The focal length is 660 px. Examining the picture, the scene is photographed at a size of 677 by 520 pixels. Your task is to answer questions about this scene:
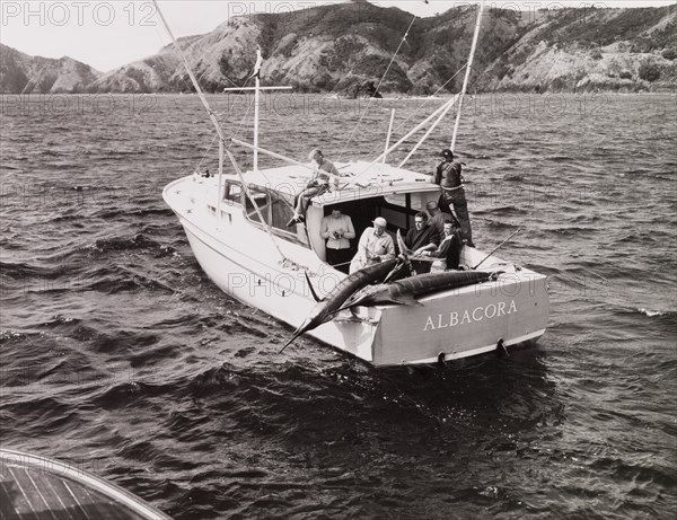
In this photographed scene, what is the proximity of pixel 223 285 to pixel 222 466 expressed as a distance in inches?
241

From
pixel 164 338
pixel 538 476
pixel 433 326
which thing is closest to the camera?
pixel 538 476

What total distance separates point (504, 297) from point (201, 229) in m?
6.90

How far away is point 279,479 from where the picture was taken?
25.3 ft

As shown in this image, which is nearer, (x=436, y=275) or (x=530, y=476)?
(x=530, y=476)

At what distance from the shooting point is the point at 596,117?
200 ft

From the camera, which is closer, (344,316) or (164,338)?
(344,316)

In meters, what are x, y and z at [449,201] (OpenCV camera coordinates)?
(2.00, -1.06, 11.87)

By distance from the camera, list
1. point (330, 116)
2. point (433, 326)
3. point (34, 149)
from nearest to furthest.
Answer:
point (433, 326), point (34, 149), point (330, 116)

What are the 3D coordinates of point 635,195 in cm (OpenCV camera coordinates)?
(1070, -231, 2369)

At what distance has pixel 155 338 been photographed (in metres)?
11.9

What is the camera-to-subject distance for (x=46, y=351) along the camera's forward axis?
11.3m

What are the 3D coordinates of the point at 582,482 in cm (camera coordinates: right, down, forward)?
(280, 255, 755)

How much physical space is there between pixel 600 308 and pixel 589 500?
254 inches

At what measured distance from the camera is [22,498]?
16.6 feet

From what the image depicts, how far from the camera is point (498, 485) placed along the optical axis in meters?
7.50

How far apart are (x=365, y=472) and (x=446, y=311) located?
258 cm

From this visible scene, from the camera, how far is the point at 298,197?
37.6ft

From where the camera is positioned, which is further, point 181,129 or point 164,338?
point 181,129

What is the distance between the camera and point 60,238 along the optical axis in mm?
18453

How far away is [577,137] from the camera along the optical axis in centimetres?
4356

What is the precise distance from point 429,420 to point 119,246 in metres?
11.5

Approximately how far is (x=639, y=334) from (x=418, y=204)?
179 inches
